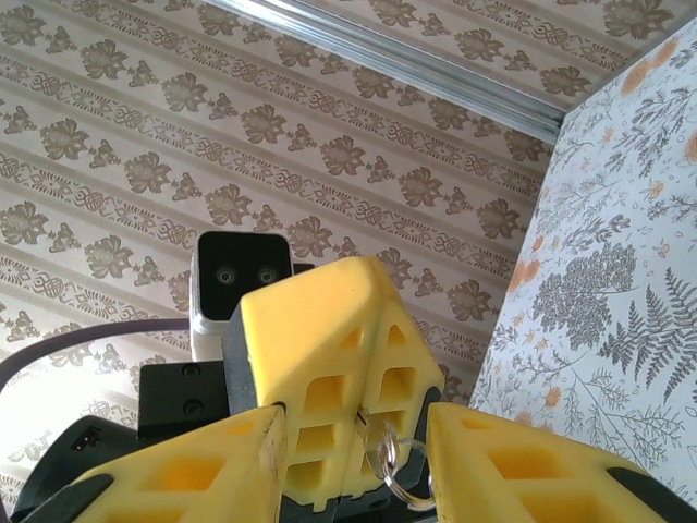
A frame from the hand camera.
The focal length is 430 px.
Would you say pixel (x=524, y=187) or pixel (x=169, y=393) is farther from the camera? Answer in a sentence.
Ranking pixel (x=524, y=187) and pixel (x=169, y=393) by depth, the farther comes out as pixel (x=524, y=187).

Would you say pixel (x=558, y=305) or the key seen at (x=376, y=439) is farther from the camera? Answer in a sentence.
Ranking pixel (x=558, y=305) and the key seen at (x=376, y=439) by depth, the farther comes out as pixel (x=558, y=305).

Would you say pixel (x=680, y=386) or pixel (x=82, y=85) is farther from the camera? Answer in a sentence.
Ranking pixel (x=680, y=386) and pixel (x=82, y=85) by depth, the farther comes out as pixel (x=82, y=85).

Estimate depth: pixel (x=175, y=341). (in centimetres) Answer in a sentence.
The range from the camera to pixel (x=175, y=341) is 63.9 cm.

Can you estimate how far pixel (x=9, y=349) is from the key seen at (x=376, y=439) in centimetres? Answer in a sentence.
The estimated distance from pixel (x=9, y=349) to the key seen at (x=376, y=439) is 72.9 cm.

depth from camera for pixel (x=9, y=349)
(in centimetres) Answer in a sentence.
The estimated depth of pixel (x=9, y=349) from the camera is 61.8 cm.

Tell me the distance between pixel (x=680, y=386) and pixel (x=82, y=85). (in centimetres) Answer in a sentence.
A straight line from pixel (x=680, y=386) to pixel (x=82, y=85) would be 83.0 cm long.

